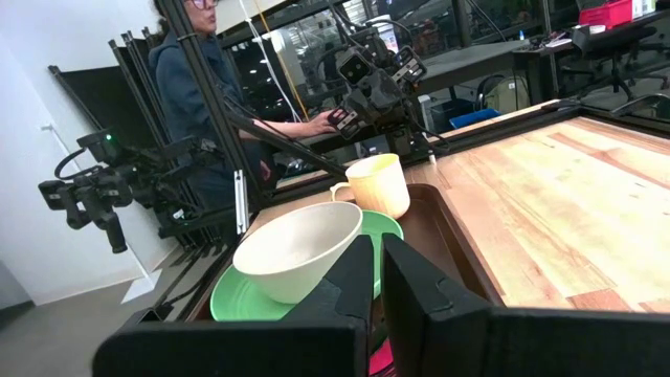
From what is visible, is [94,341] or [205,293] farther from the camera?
[94,341]

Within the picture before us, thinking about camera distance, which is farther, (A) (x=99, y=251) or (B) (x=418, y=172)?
(A) (x=99, y=251)

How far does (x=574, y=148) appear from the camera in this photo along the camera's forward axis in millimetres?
577

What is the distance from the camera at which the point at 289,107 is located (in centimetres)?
344.7

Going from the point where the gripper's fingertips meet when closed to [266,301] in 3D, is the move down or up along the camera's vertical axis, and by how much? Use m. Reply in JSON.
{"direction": "down", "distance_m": 0.118}

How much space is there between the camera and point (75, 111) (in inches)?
96.58

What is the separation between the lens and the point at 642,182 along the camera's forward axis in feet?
1.387

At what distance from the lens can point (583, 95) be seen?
350.9 cm

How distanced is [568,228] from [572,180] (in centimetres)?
13.6

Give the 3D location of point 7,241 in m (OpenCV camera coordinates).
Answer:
(-2.760, 0.431, 2.778)

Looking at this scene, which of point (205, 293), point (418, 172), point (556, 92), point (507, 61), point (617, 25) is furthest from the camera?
point (556, 92)

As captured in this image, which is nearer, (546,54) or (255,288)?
(255,288)

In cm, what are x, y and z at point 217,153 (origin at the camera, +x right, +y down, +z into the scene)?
(-29.1, -8.4, 79.3)

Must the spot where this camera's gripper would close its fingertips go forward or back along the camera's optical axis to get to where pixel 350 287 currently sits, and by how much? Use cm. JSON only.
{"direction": "back", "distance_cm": 4.1}

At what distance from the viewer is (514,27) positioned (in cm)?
321.6

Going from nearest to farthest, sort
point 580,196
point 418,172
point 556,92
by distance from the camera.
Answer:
point 580,196, point 418,172, point 556,92

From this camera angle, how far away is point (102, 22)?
8.775 feet

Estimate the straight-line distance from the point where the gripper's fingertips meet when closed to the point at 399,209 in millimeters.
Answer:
417

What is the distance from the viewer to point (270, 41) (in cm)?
344.7

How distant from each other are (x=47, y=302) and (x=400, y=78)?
3.982m

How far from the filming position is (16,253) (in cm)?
283.1

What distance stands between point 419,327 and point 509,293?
0.995 feet

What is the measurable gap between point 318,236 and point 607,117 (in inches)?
22.98

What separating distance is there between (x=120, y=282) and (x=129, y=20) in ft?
7.410

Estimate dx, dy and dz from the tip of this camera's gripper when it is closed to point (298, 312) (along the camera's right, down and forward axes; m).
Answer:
(-0.018, 0.004, -0.049)

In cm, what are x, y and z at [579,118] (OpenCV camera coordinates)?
(49.0, -14.5, 69.3)

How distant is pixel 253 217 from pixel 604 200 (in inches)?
25.61
